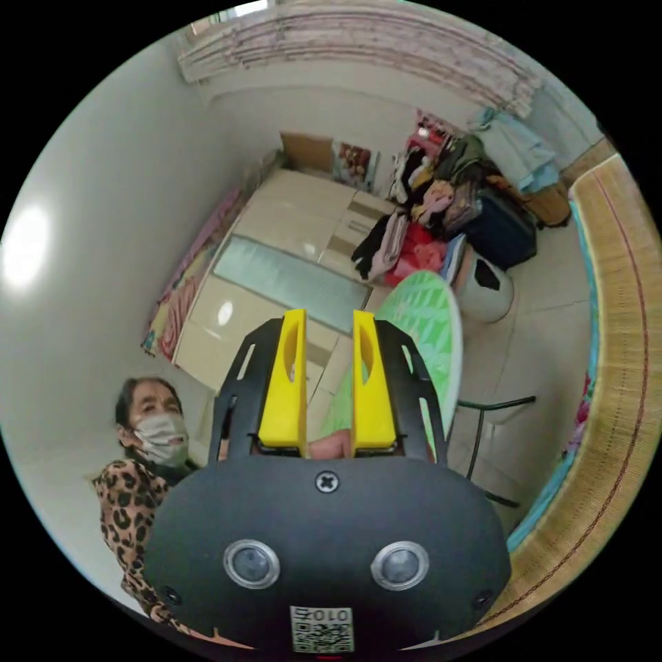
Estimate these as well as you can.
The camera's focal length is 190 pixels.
point-to-point distance the point at (476, 334)–the point at (332, 311) (feet):
4.4
estimated depth of the point at (178, 216) (feet):
4.9
the point at (476, 334)/the point at (443, 265) farther from lens:
point at (476, 334)
